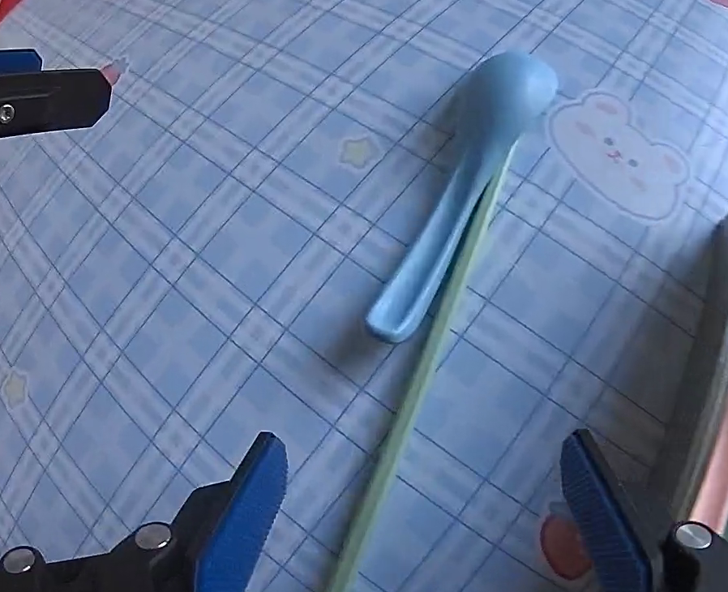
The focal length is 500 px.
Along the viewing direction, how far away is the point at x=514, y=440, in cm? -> Its depth is about 15.4 centimetres.
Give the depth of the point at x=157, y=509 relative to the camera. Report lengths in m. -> I'd estimate 0.164 metres.
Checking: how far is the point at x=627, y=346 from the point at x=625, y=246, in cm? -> Estimated: 4.0 centimetres.
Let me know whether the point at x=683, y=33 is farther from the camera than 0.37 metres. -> no
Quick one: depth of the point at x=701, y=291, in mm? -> Maybe 159 millimetres.
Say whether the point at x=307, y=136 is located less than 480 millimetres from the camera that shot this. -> yes
